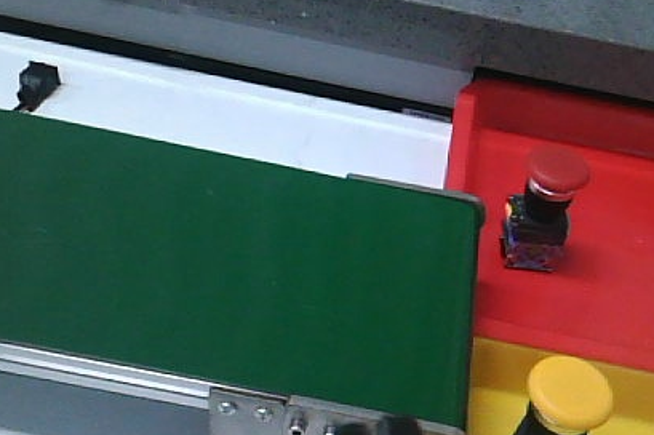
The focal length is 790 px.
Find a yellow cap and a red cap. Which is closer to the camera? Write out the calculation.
Yellow cap: at (568, 391), depth: about 34.3 cm
Red cap: at (558, 173), depth: about 45.4 cm
Depths: 34.3 < 45.4
Answer: yellow cap
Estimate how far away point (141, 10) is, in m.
0.587
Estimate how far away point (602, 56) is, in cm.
54.3
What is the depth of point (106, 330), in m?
0.343
